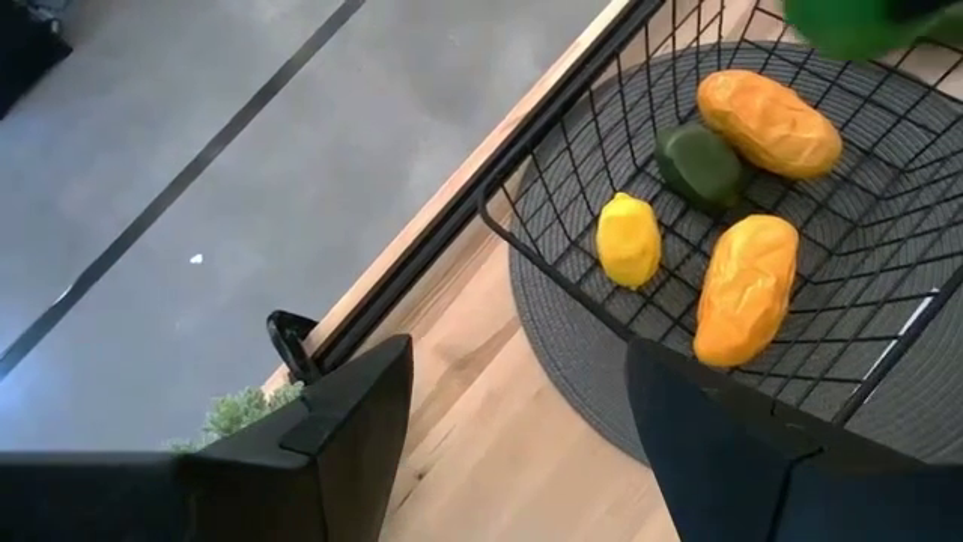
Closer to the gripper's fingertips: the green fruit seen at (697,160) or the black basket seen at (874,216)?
green fruit
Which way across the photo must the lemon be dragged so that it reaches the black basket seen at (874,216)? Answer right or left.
right
